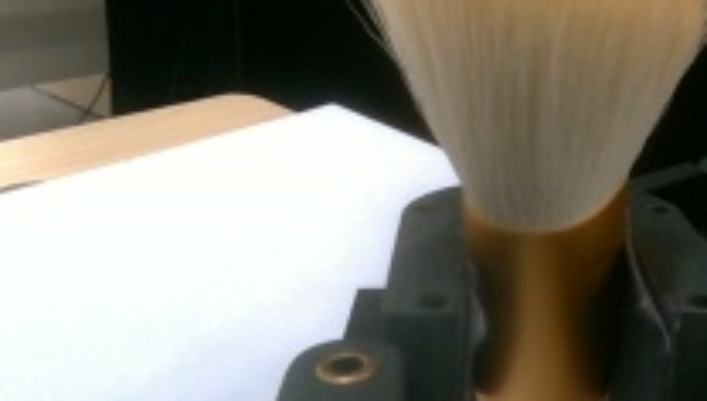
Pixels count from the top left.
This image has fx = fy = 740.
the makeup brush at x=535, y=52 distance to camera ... 69 mm
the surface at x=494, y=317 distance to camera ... 89 mm
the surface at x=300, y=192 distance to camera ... 479 mm
